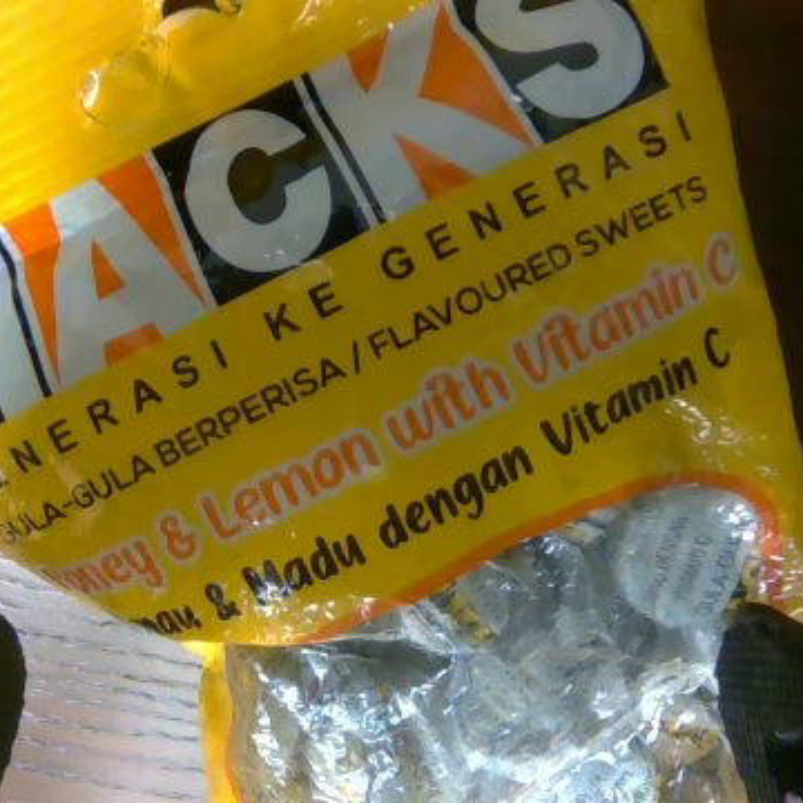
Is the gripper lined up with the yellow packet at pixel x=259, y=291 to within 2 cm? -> No
